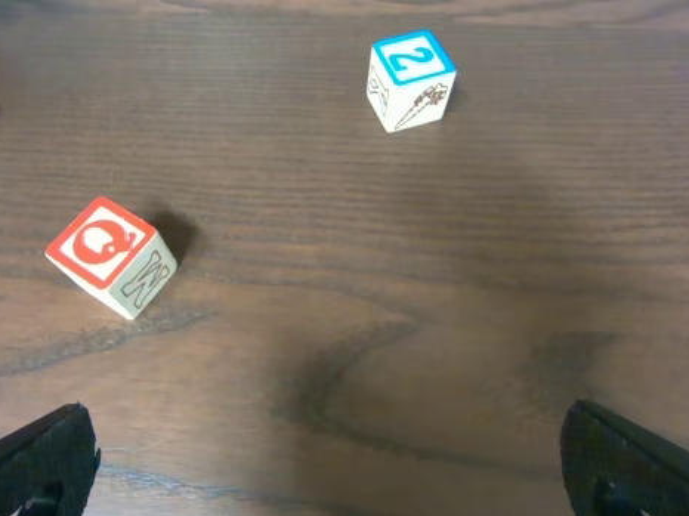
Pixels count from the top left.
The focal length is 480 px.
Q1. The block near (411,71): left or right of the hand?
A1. right

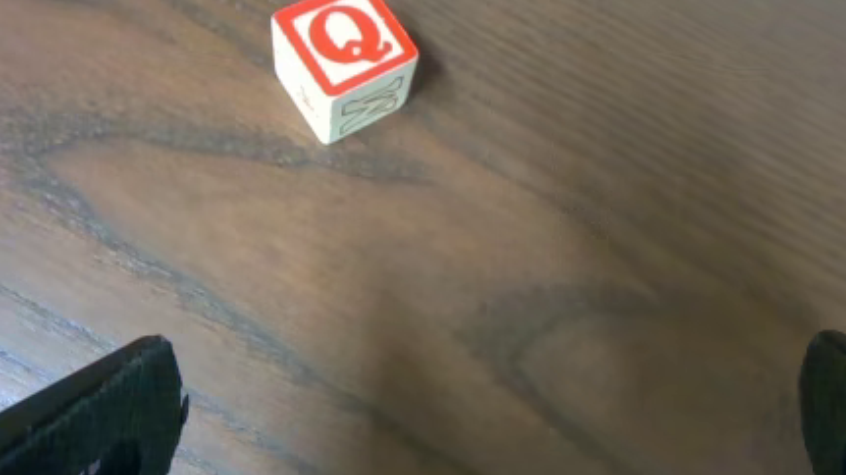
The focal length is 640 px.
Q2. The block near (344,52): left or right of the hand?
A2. left

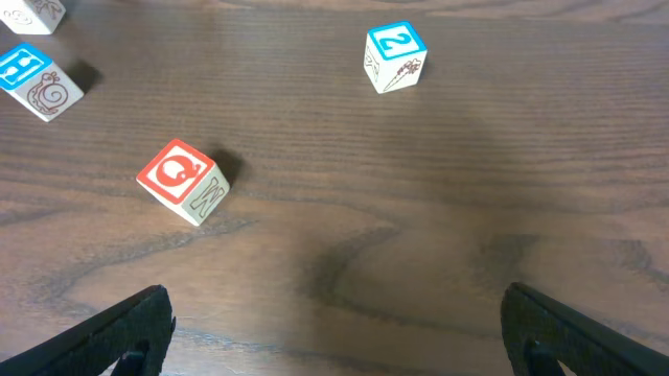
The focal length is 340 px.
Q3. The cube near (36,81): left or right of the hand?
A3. left

